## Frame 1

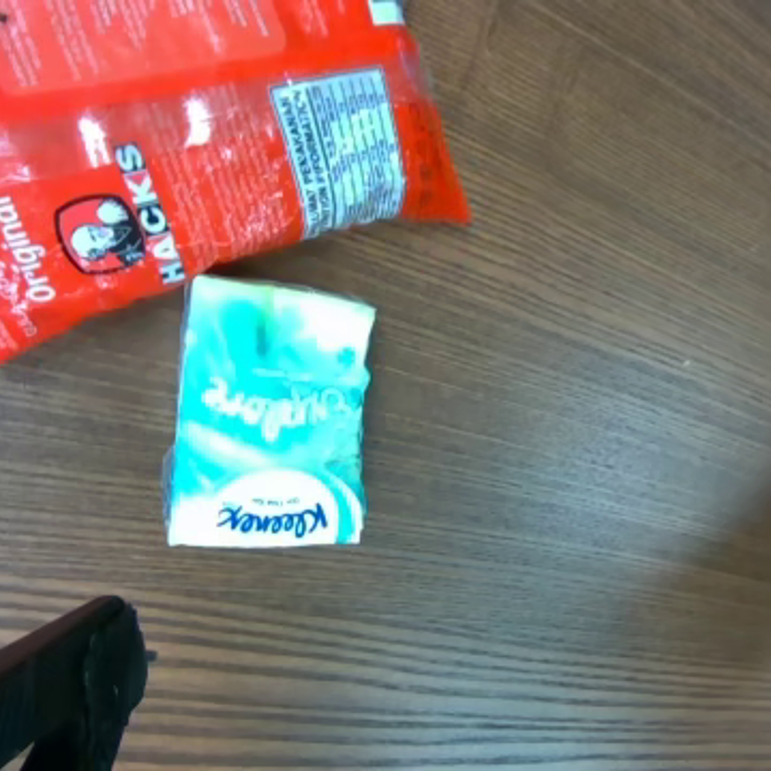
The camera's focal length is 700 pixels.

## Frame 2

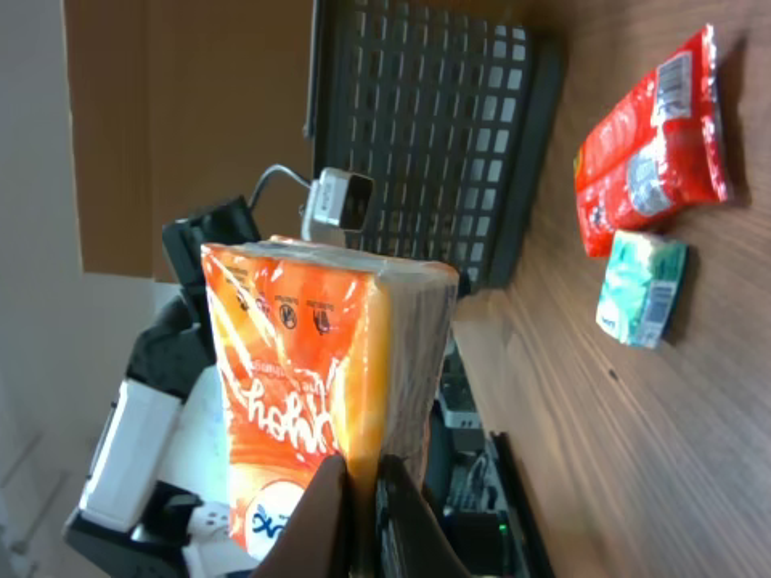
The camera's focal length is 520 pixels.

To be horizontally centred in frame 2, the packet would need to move left.
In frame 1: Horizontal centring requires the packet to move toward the right.
